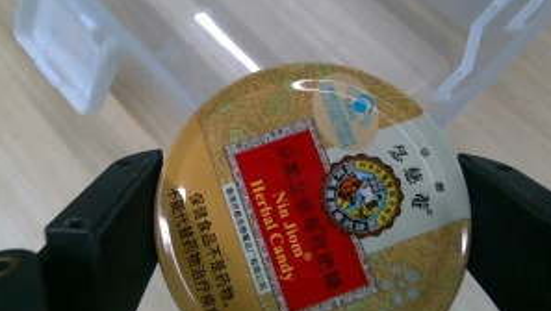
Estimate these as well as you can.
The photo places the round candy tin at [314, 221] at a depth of 76mm.
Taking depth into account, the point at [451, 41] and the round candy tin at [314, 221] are 271mm apart.
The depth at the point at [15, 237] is 234mm.
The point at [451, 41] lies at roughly 297mm from the camera.
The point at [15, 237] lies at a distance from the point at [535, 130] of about 343mm.
